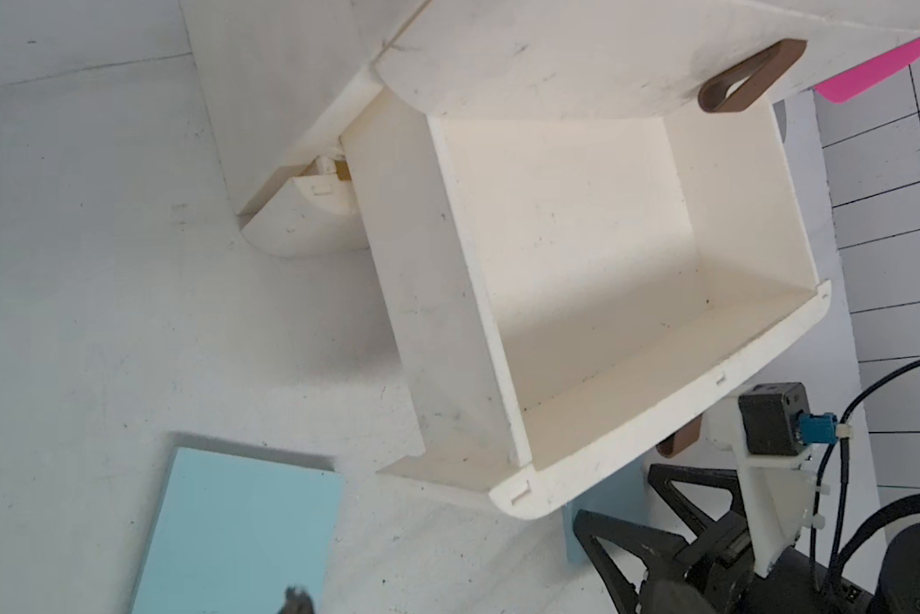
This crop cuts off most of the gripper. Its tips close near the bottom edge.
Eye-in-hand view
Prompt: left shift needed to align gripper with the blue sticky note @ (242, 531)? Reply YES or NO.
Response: YES

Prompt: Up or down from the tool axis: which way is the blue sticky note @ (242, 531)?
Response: down

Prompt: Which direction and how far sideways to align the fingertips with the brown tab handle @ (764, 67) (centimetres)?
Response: 10.6 centimetres right

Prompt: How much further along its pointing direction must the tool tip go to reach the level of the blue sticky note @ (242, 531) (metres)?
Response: 0.126 metres

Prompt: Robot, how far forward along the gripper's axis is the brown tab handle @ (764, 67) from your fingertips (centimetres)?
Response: 16.2 centimetres

